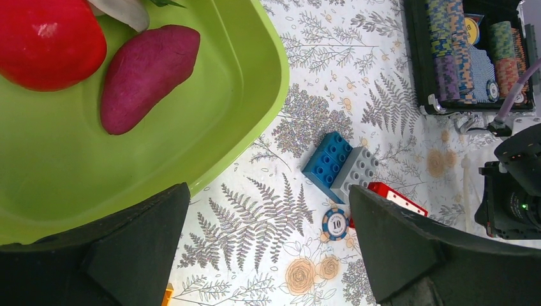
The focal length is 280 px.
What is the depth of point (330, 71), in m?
0.362
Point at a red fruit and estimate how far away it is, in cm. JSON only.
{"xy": [53, 46], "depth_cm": 17.6}
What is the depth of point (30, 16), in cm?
16.6
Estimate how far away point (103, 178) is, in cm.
23.6
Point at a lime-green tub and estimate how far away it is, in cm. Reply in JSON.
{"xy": [78, 172], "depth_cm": 22.9}
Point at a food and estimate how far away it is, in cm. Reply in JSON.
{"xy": [152, 62], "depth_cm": 21.9}
